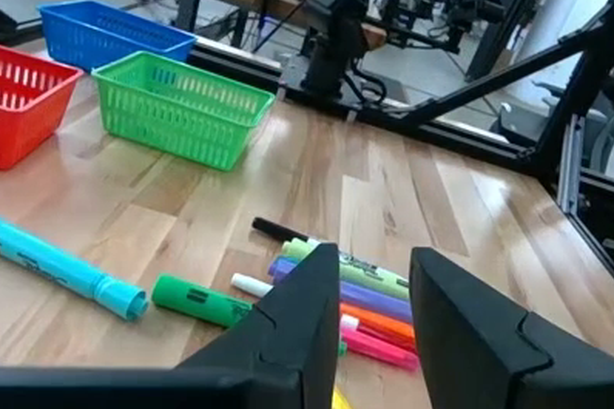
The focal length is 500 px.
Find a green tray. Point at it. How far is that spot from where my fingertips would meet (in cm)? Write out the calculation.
Where the fingertips would meet: pixel (385, 273), depth ≈ 11.0 cm
Green tray: pixel (182, 110), depth ≈ 45.5 cm
Ahead = object depth − fingertip depth = 45.5 − 11.0 = 34.5 cm
Right of the fingertips ≈ -15.2 cm
Down from the fingertips ≈ -8.8 cm
Straight-line distance = √(ahead² + right² + down²) = √(34.5² + (-15.2)² + (-8.8)²) = 38.7 cm
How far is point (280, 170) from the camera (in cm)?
53.3
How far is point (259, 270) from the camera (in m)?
0.376
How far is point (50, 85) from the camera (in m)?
0.446
